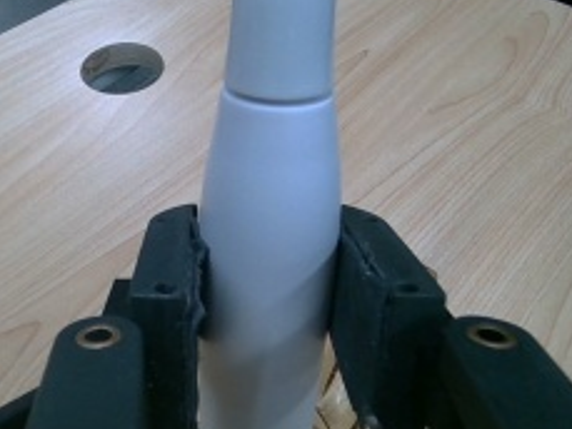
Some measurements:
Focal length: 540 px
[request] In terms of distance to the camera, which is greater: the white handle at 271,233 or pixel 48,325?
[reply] pixel 48,325
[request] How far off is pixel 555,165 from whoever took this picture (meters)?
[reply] about 0.294 meters
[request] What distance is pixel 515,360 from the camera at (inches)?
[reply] about 2.7 inches
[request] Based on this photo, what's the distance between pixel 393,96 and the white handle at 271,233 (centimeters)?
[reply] about 24.9 centimeters
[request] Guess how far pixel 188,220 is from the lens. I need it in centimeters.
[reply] about 9.7 centimeters
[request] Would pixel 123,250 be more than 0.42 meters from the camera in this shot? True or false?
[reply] false
